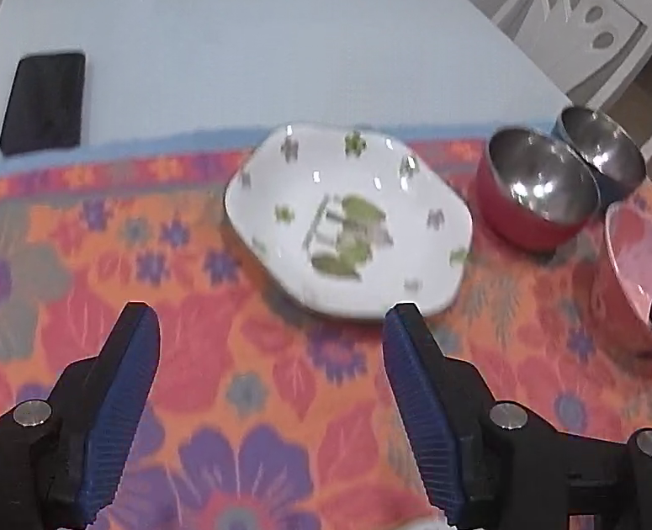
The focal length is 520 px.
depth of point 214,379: 317 millimetres.
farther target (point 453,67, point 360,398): Point 453,67.
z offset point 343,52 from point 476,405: 521 millimetres.
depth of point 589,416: 360 millimetres.
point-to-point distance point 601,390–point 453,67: 463 millimetres.
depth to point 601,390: 377 millimetres.
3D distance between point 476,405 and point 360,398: 254 millimetres.
